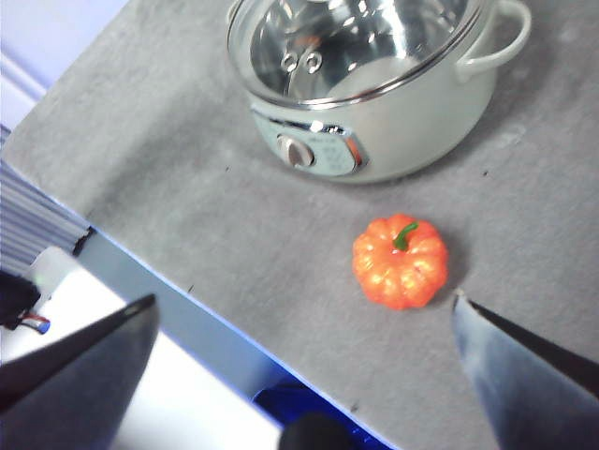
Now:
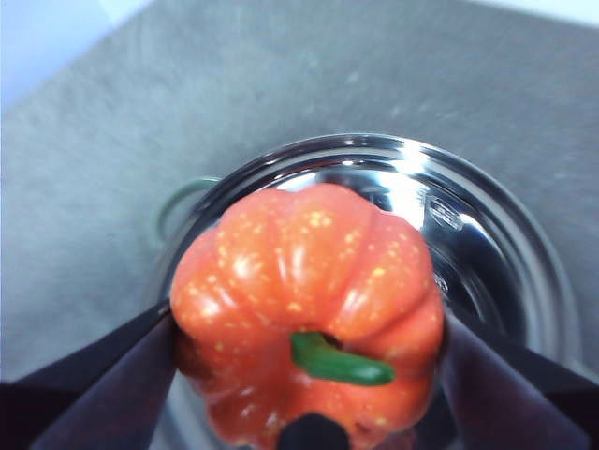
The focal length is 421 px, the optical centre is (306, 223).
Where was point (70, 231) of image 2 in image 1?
[166, 90]
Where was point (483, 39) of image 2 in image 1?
out of view
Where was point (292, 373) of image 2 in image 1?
moved
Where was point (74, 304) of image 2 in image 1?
[179, 129]
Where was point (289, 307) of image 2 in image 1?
moved
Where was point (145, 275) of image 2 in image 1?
[224, 101]
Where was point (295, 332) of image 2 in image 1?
moved
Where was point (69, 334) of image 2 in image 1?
[180, 145]
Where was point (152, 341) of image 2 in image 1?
on the gripper
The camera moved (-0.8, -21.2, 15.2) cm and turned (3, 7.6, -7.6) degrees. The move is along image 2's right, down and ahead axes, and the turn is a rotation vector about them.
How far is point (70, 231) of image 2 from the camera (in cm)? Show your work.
Match in image 1: (166, 90)
Lens distortion: small
Without the rotation = (166, 90) rotated by (-3, -7.6, 7.6) degrees = (122, 86)
Parallax in y = 86 - 231 = -145 px
Pixels from centre = 86 - 223 = -137 px
Depth = (focal length · move down - pixels from centre · move ahead) / parallax = (421 · (-21.2) - (-137) · 15.2) / (-145) = (-8925.2 - (-2082.4)) / (-145) = -6842.8 / (-145) = 47.2 cm
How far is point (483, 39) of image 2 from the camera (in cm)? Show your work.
Match in image 1: out of view, so can't triangulate
Depth ≈ 52.8 cm
